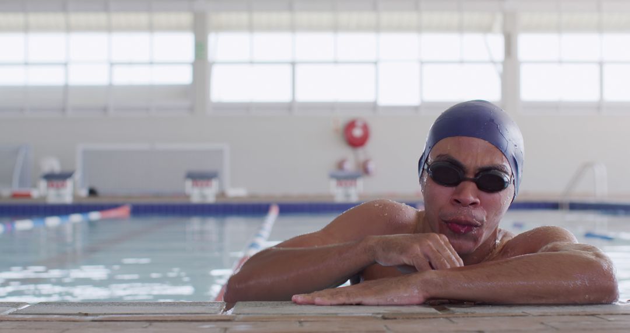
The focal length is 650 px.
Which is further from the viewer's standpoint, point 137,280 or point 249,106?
point 249,106

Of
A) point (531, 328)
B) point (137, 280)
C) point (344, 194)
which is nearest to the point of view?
point (531, 328)

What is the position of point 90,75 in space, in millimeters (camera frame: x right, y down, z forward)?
(-5534, -2246, 16031)

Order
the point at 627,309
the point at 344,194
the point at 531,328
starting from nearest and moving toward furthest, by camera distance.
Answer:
the point at 531,328 < the point at 627,309 < the point at 344,194

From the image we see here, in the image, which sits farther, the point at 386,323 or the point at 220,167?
the point at 220,167

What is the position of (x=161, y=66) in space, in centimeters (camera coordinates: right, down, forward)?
(-376, -244, 1598)

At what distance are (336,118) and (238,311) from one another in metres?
14.7

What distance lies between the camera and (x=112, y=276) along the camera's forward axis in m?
4.83

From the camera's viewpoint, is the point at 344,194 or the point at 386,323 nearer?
the point at 386,323

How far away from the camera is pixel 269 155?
16.1 metres

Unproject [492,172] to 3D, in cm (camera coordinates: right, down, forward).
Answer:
(48, 1, 175)

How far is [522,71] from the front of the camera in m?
16.4

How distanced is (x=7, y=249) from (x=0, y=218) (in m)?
5.16

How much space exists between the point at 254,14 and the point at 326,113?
301cm

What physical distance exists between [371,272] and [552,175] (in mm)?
15351

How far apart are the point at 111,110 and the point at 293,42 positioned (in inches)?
187

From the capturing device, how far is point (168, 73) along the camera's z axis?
16.0 metres

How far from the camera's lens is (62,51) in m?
16.0

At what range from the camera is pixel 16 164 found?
15.3 m

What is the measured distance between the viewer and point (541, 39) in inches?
651

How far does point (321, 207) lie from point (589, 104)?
8363 millimetres

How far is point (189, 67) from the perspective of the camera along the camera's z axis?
16062mm

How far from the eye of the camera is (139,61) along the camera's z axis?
52.3ft
